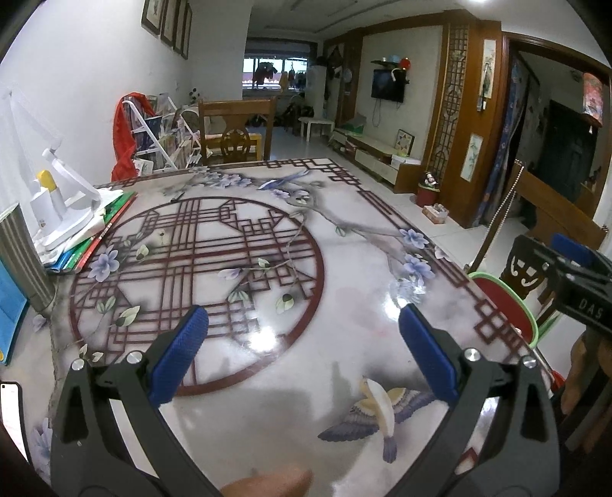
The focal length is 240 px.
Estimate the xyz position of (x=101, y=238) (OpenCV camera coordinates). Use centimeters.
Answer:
(-39.6, -0.2, 33.2)

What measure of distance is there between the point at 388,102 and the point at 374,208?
318.6 centimetres

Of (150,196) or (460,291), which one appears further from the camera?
(150,196)

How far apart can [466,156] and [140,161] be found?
2.685 metres

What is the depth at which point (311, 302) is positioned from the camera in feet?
0.950

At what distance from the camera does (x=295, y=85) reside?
458.8cm

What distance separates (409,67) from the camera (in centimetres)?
223.8

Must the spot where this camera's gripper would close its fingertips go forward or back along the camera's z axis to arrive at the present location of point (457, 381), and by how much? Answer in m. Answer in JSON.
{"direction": "back", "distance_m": 0.077}

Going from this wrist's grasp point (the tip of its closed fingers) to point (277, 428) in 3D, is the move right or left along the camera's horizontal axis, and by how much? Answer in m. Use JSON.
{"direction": "left", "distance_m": 0.024}

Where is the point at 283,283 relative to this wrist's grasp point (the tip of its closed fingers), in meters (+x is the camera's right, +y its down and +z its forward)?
(-0.028, 0.023, 0.183)

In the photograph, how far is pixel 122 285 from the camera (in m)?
0.269

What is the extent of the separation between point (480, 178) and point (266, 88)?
15.205 feet

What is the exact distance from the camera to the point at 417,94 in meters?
2.276

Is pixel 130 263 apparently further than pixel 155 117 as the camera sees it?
No

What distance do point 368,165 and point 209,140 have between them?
2143 millimetres

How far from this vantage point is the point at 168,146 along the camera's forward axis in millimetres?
1100

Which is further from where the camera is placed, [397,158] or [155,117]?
[397,158]

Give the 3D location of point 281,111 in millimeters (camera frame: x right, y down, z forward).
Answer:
(-536, -2978, 4893)

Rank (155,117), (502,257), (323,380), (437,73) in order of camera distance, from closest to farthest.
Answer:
(323,380)
(155,117)
(502,257)
(437,73)

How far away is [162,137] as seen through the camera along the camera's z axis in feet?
3.527

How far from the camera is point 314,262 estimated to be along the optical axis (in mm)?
352

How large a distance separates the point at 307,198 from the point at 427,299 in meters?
0.335

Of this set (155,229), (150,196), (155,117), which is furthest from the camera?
(155,117)

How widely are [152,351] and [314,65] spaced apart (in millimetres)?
5605

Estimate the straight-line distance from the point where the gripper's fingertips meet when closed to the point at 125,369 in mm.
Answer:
98

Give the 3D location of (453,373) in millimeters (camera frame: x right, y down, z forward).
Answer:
(49, 44, 56)

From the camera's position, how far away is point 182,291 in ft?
0.918
